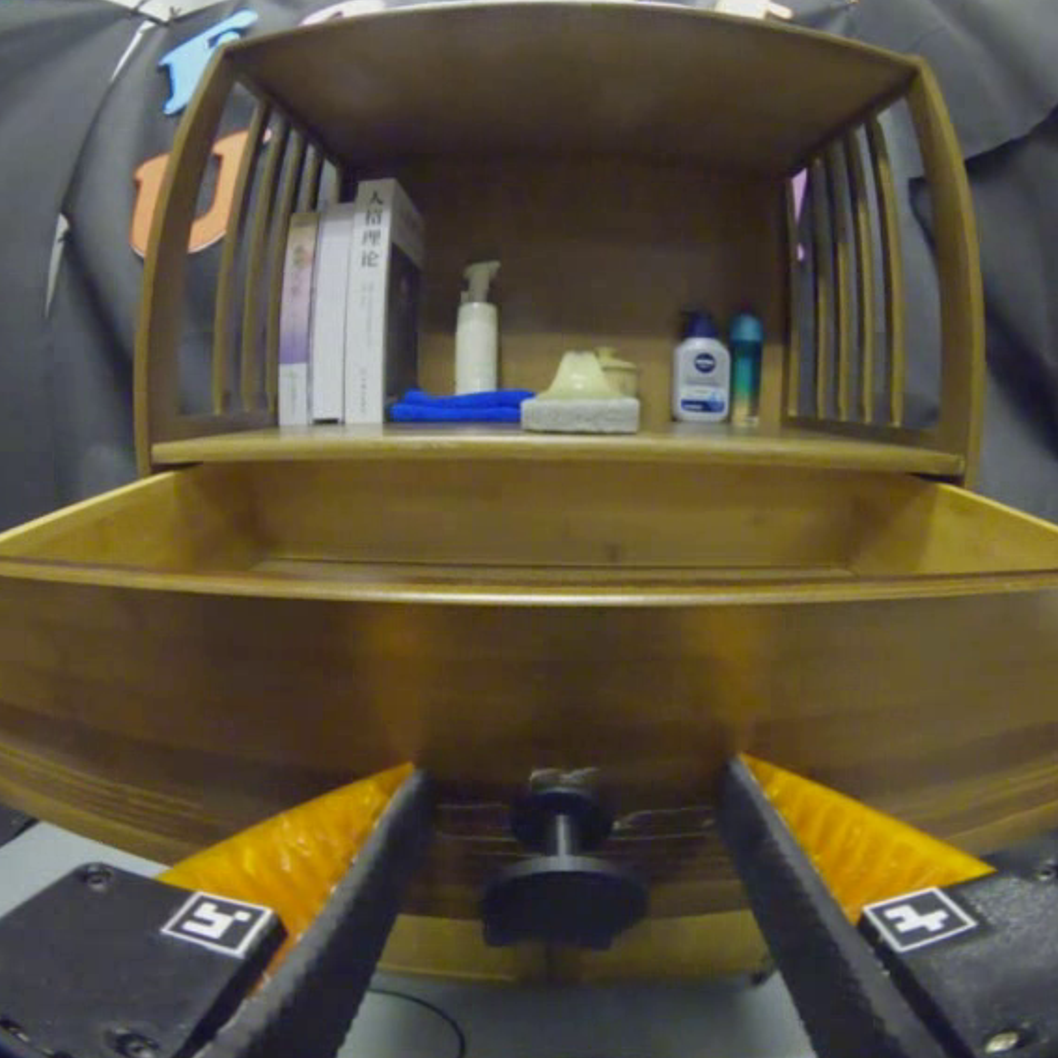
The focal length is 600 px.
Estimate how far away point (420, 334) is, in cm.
63.2
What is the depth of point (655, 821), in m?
0.15
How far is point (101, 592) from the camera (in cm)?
12.4
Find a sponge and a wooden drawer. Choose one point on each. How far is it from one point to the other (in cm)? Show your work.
Sponge: pixel (583, 411), depth ≈ 35.0 cm
Wooden drawer: pixel (275, 626), depth ≈ 12.8 cm
Offset across the image ≈ 13.2 cm
Depth offset = 35.0 - 12.8 = 22.2 cm
Straight-line distance = √(offset across the image² + depth offset²) = √(13.2² + 22.2²) = 25.8 cm
